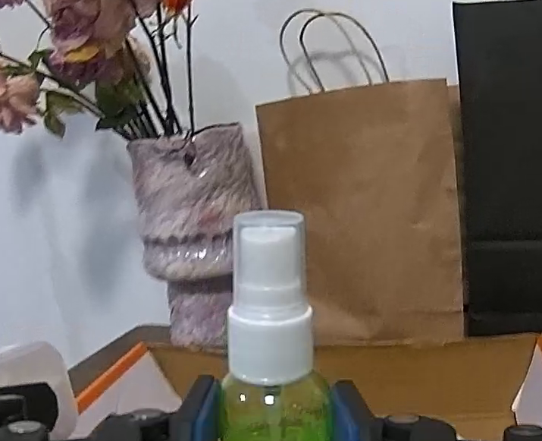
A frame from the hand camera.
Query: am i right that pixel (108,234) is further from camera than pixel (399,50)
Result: yes
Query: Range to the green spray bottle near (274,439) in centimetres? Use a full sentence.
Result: The z-distance from the camera to the green spray bottle near (274,439) is 12.2 cm.
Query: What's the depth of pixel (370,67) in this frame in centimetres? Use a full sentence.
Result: The depth of pixel (370,67) is 56.8 cm.
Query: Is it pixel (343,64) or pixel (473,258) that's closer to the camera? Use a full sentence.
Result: Of pixel (343,64) and pixel (473,258), the camera is closer to pixel (473,258).
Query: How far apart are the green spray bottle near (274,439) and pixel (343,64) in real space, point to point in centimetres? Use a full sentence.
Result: The green spray bottle near (274,439) and pixel (343,64) sit about 51.1 cm from each other.
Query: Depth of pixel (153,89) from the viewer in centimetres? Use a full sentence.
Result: Seen from the camera, pixel (153,89) lies at a depth of 58.6 cm.
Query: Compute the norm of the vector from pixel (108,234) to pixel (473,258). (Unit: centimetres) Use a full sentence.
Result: The Euclidean distance from pixel (108,234) to pixel (473,258) measures 50.6 cm.
